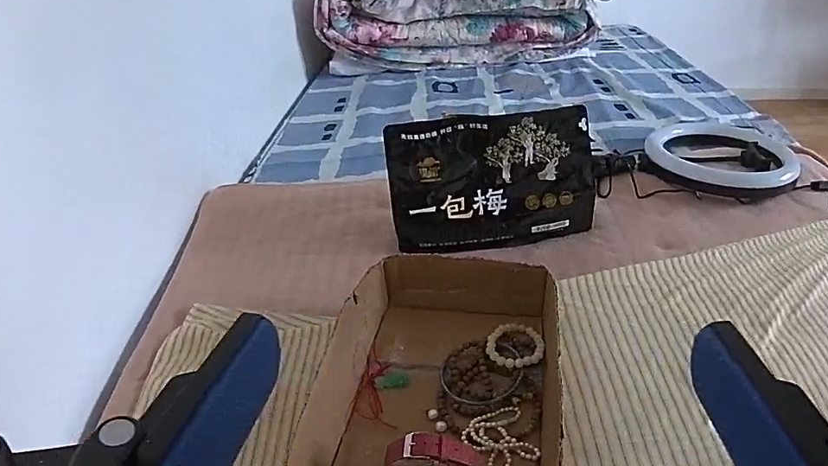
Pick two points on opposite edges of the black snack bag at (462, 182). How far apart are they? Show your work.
Real size ~ 23.7 cm
Edge pixels: (389, 191), (594, 168)
Size in pixels = sqrt((594 - 389)**2 + (191 - 168)**2) = 206 px
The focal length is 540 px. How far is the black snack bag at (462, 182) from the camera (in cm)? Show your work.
Depth = focal length * real size / size in pixels = 540 * 23.7 / 206 = 62.1 cm
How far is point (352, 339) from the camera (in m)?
0.430
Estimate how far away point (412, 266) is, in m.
0.499
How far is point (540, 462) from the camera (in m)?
0.356
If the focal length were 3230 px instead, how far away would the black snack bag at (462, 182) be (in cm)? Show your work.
Depth = focal length * real size / size in pixels = 3230 * 23.7 / 206 = 371.6 cm
